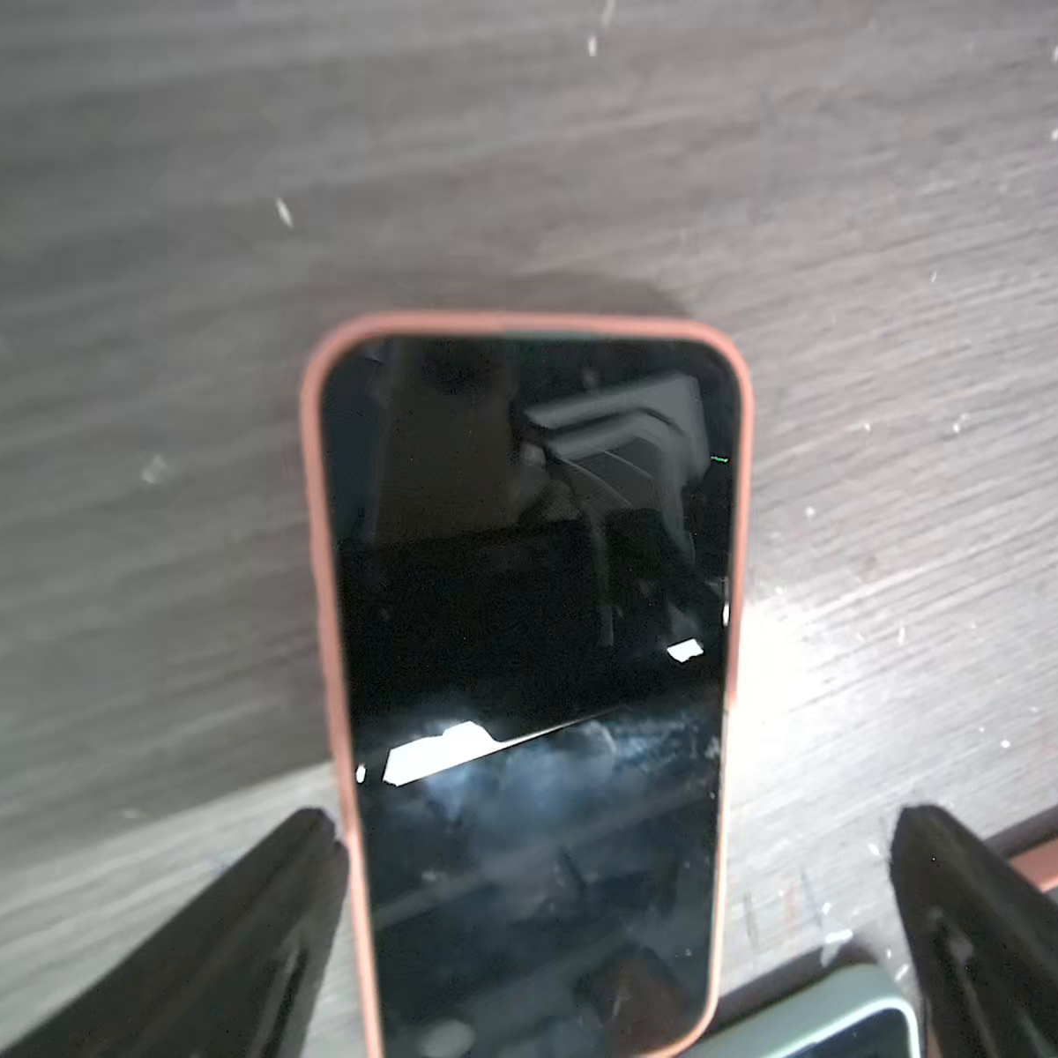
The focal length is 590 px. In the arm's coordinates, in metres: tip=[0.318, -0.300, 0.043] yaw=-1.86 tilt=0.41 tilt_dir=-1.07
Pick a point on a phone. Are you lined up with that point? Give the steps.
Phone: pixel (532, 643)
Going straight down, the gripper lands at: (576, 775)
Gap right in the image ≈ -0.008 m
Gap up in the image ≈ 0.026 m
Image right, in the arm's axes = (cos(yaw), sin(yaw)) = (cos(-1.86), sin(-1.86)) = (-0.285, -0.958)
Image up, in the arm's axes = (-sin(yaw), cos(yaw)) = (0.958, -0.285)
Move = gap right × image right + gap up × image up = -0.008 × (-0.285, -0.958) + 0.026 × (0.958, -0.285) = (0.027, 0.000) m
Target = tip + move = (0.318, -0.300) + (0.027, 0.000) = (0.345, -0.300) m
Distance to move = √(0.027² + 0.000²) = 0.027 m
Lined up (within 0.02 m)? 0.027 ≥ 0.02, so no
